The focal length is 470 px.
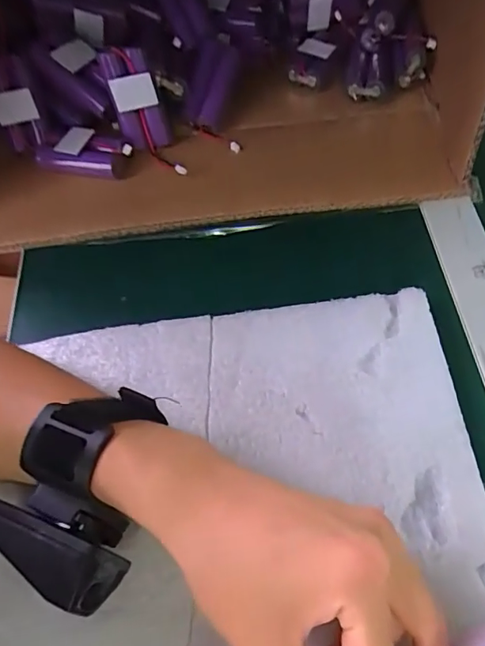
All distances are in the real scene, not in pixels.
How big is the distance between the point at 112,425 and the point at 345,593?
0.122 metres

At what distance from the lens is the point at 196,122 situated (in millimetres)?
436

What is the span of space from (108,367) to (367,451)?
167mm

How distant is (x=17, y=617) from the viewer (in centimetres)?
22.9

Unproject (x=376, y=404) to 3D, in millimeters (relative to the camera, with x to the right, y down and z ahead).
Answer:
(80, 50, 264)

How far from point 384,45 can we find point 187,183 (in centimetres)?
21.7

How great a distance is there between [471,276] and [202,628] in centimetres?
27.6

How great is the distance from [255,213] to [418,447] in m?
0.215

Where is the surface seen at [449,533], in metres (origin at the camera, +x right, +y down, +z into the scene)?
(0.107, 0.110, 0.217)

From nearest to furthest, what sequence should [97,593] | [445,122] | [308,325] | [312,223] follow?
[97,593] < [308,325] < [312,223] < [445,122]

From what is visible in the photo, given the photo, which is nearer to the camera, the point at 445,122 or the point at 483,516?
the point at 483,516

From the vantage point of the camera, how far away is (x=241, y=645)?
0.525 ft

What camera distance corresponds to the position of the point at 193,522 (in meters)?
0.182

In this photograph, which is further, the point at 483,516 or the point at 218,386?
the point at 218,386

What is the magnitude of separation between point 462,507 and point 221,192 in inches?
11.11

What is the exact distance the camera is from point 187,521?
0.184 metres

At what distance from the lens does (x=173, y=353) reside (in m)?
0.308

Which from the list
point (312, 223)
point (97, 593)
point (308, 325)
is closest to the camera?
point (97, 593)

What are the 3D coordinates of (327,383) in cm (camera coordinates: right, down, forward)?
(5.3, 3.8, 27.6)

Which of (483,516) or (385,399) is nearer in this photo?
(483,516)

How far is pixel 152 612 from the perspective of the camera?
223 millimetres

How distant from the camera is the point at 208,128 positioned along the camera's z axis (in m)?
0.433

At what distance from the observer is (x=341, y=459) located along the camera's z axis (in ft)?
0.815
